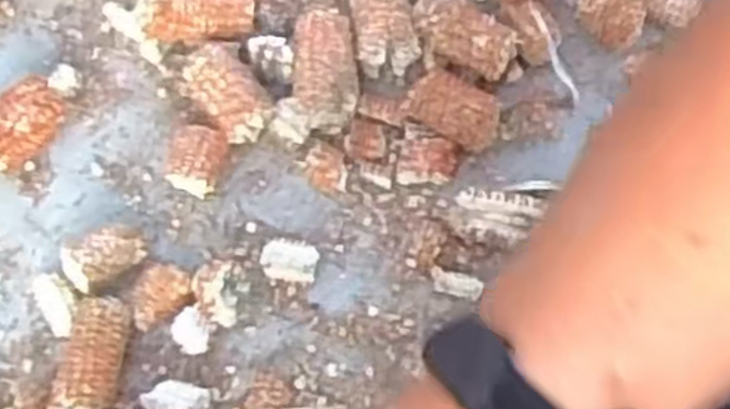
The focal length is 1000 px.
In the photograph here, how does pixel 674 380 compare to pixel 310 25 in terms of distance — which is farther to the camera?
pixel 310 25

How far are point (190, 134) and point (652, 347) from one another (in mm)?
292

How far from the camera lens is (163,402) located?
476 millimetres

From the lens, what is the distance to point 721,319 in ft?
0.865

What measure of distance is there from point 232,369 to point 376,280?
8.5cm

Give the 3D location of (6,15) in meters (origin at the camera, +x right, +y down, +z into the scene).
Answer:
(-0.198, -0.104, 0.544)

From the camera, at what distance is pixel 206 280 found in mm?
485

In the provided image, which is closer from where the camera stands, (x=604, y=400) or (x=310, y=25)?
(x=604, y=400)

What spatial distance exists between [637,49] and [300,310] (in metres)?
0.232

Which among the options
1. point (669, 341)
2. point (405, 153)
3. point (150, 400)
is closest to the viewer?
point (669, 341)

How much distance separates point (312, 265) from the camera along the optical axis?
50.4 cm

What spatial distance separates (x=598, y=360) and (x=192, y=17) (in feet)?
1.020

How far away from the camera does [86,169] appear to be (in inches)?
20.54

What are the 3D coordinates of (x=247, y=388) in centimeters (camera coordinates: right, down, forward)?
(-5.8, 9.0, 49.1)

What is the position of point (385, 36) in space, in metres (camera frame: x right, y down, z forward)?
(0.010, -0.087, 0.514)

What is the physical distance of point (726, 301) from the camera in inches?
10.27

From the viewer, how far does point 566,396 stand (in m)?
0.282

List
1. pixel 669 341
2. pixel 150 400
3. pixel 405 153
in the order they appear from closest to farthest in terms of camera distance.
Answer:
pixel 669 341 → pixel 150 400 → pixel 405 153

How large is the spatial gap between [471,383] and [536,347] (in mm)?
21

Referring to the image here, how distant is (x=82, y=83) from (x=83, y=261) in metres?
0.108

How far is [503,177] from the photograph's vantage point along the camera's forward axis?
0.532 m

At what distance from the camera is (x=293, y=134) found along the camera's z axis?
51.6 centimetres

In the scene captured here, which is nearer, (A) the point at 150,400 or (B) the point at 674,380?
(B) the point at 674,380
